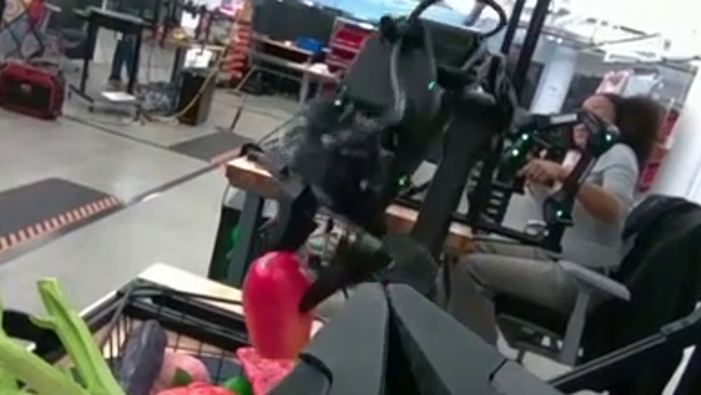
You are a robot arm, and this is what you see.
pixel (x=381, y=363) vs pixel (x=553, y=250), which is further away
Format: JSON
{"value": "pixel (x=553, y=250)"}
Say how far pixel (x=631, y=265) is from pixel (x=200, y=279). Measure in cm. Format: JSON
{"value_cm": 169}
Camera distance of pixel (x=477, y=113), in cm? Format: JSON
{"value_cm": 50}
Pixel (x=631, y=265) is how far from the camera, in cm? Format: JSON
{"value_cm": 209}
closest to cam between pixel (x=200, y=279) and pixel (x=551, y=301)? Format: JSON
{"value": "pixel (x=200, y=279)"}
